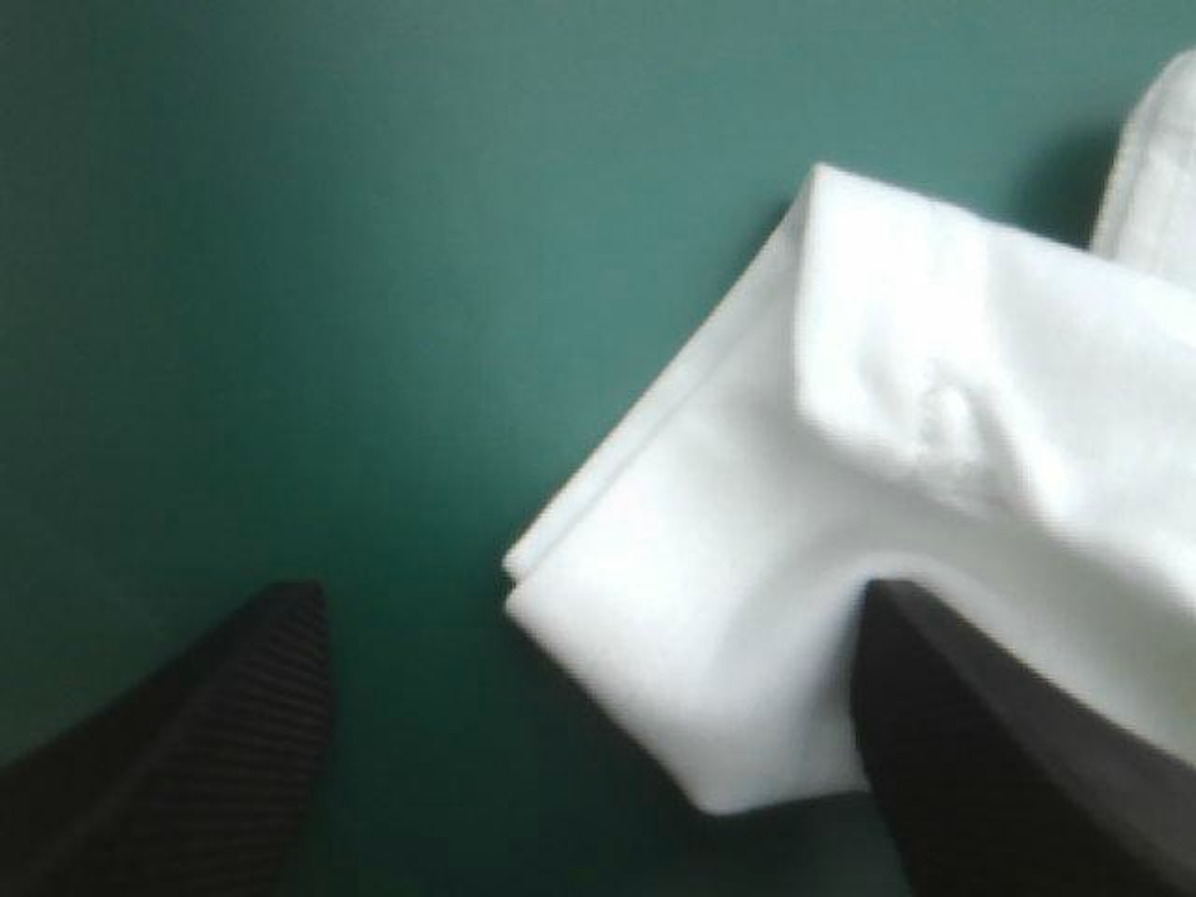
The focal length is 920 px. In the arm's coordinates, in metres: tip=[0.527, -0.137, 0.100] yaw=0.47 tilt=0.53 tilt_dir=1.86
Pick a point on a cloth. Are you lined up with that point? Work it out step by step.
Cloth: pixel (692, 512)
Spot straight below the gripper: (602, 645)
Offset right in the image ≈ 0.013 m
Offset up in the image ≈ 0.016 m
Image right, in the arm's axes = (cos(yaw), sin(yaw)) = (cos(0.47), sin(0.47)) = (0.892, 0.453)
Image up, in the arm's axes = (-sin(yaw), cos(yaw)) = (-0.453, 0.892)
Move = offset right * image right + offset up * image up = 0.013 * (0.892, 0.453) + 0.016 * (-0.453, 0.892) = (0.004, 0.020) m
Goal = tip + move = (0.527, -0.137) + (0.004, 0.020) = (0.531, -0.117) m
Distance to move = sqrt(0.004^2 + 0.020^2) = 0.02040 m
Lined up (within 0.02 m)? 0.02040 >= 0.02, so no
